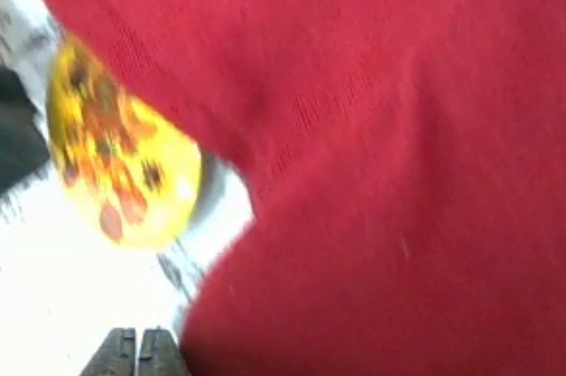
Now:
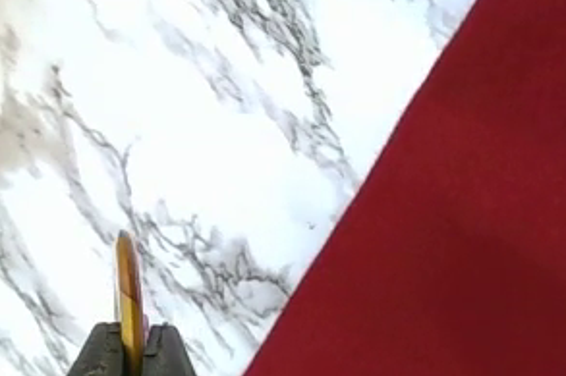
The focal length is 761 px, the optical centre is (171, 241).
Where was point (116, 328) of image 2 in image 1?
on the gripper
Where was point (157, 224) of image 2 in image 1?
out of view
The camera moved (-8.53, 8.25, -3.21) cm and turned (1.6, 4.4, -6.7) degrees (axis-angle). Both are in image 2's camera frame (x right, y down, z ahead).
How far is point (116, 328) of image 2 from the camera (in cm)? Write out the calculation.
In image 1: it moves with the camera, so can't triangulate
Depth by eye ~ 14.0 cm
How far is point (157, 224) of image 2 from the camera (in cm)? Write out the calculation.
In image 1: out of view, so can't triangulate
Depth by eye ~ 30.0 cm
